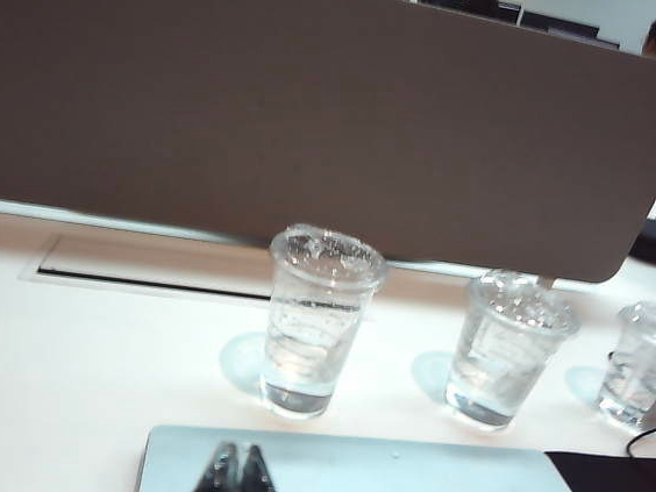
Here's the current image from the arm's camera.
Whether the cup at pixel (328, 273) is to the gripper's right. Return a boolean.
Answer:
True
How much more must the gripper move forward for its fingers to be level with the cup at pixel (328, 273)? Answer in a sentence.
Answer:
The remaining forward travel before the fingers are even with the cup at pixel (328, 273) is 27.6cm.
